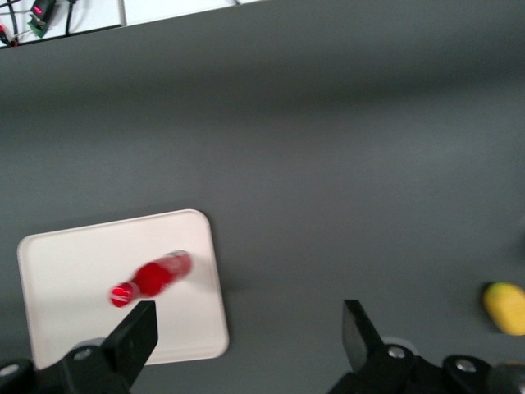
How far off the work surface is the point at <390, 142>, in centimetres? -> 0.0
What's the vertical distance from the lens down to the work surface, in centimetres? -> 54.0
